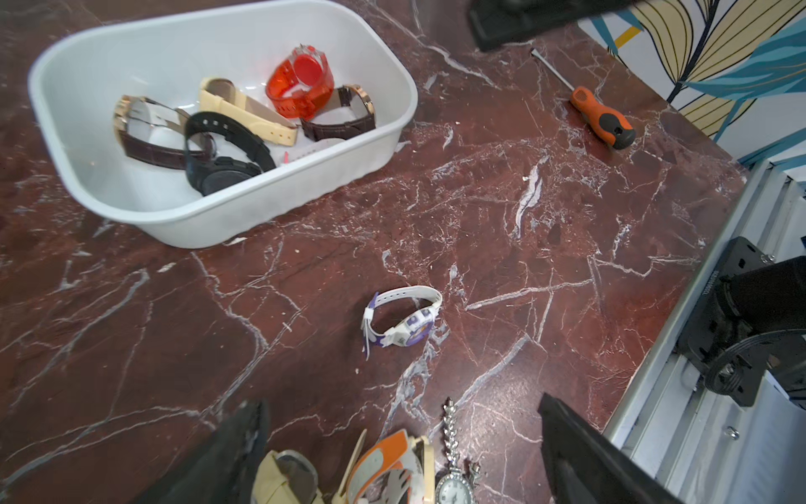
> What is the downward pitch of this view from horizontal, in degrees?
63
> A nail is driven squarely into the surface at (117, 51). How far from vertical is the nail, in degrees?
80
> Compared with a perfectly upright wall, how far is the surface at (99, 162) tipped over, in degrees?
5
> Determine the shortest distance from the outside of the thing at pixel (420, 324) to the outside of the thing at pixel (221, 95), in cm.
14.8
